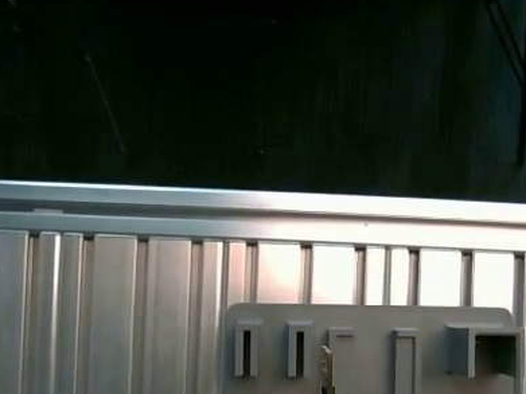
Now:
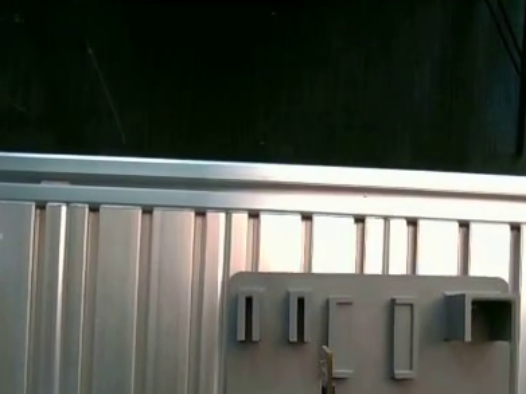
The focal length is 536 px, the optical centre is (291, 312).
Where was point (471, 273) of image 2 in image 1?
[474, 304]
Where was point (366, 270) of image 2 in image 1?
[367, 301]
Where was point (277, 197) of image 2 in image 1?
[276, 225]
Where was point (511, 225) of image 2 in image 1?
[515, 254]
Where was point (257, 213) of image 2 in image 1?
[255, 242]
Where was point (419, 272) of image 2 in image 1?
[420, 303]
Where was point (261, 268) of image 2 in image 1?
[259, 299]
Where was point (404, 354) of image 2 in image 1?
[405, 388]
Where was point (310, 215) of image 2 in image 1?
[309, 244]
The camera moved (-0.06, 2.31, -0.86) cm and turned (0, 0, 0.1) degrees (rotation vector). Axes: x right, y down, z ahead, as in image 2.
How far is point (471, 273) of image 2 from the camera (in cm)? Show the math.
Match in image 1: (474, 304)
Lens distortion: small
With the camera's turn undone = (474, 304) rotated by (0, 0, -0.1) degrees = (474, 304)
Parallax in y = 304 − 273 = 31 px
Pixels from centre = 304 − 312 = -8 px
Depth = (focal length × move down − pixels from centre × move ahead) ÷ parallax = (536 × 2.31 − (-8) × (-0.86)) ÷ 31 = (1238.16 − 6.88) ÷ 31 = 1231.28 ÷ 31 = 39.7 cm
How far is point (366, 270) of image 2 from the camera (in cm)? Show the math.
Match in image 1: (367, 301)
Lens distortion: small
With the camera's turn undone = (367, 301) rotated by (0, 0, -0.1) degrees = (367, 301)
Parallax in y = 301 − 270 = 31 px
Pixels from centre = 301 − 312 = -11 px
Depth = (focal length × move down − pixels from centre × move ahead) ÷ parallax = (536 × 2.31 − (-11) × (-0.86)) ÷ 31 = (1238.16 − 9.46) ÷ 31 = 1228.7 ÷ 31 = 39.6 cm
